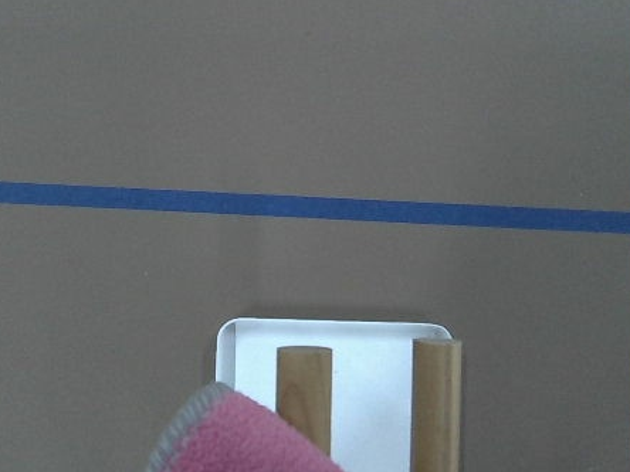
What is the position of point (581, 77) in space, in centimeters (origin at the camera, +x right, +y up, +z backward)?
(12.5, 7.5, -31.7)

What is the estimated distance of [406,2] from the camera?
1.039ft

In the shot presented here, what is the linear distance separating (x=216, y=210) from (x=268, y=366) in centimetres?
7.6

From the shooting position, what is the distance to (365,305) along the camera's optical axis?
30.7cm

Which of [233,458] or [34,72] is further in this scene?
[34,72]

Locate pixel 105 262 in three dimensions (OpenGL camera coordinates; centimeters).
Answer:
(-9.8, -1.3, -30.4)

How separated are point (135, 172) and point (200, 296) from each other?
6.6 centimetres

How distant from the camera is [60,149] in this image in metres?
0.306

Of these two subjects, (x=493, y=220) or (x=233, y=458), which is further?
(x=493, y=220)

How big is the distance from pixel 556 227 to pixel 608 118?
0.187 feet

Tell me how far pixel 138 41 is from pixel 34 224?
0.099m

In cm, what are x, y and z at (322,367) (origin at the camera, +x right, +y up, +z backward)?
(0.2, -3.4, -17.2)

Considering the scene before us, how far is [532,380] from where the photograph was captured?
0.307 meters

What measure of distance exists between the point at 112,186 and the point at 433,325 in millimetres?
162

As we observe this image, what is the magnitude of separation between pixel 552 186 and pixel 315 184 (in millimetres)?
110

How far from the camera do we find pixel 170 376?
30.1cm

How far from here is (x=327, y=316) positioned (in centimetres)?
30.6

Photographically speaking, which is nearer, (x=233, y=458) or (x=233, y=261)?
(x=233, y=458)

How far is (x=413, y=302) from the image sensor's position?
0.308 meters

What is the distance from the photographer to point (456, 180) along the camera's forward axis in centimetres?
31.2

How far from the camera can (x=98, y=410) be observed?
29.9 cm
